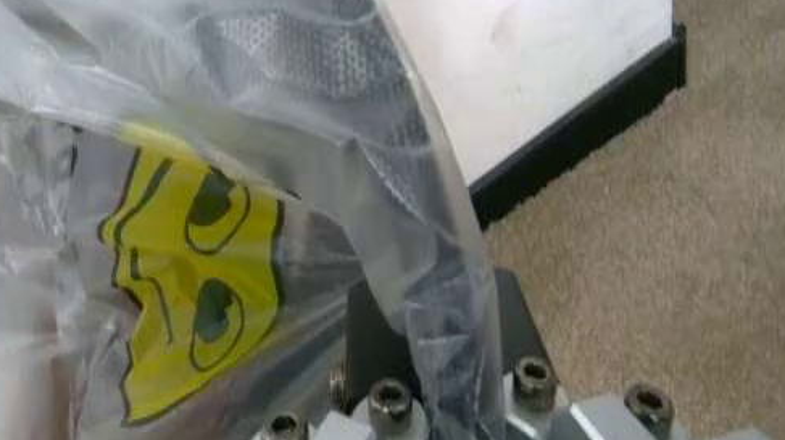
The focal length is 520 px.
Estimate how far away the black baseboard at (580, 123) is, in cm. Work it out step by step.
Physical size ≈ 4.7 cm
Edge pixels: (571, 111), (599, 146)
Apparent size = √((599 − 571)² + (146 − 111)²) = 45 px
Depth = focal length × physical size / apparent size = 520 × 4.7 / 45 = 54.3 cm
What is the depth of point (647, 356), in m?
0.433
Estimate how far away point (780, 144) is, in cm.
47.1
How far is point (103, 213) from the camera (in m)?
0.154
